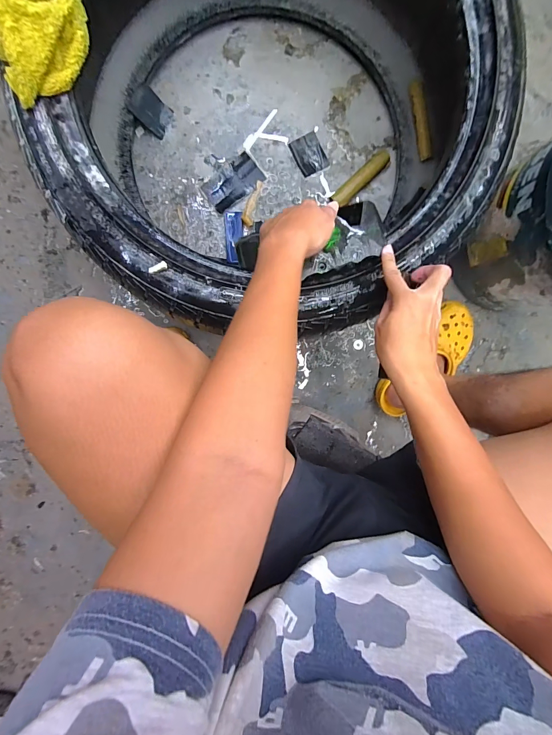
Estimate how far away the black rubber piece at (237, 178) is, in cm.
64.8
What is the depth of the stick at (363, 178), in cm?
65.3
